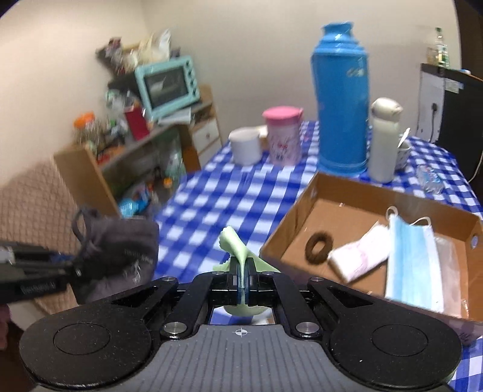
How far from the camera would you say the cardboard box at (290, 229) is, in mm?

336 millimetres, roughly.

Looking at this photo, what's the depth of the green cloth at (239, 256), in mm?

That's 122 millimetres.

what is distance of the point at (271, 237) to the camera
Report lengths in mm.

It's roughly 288 millimetres from the lens.

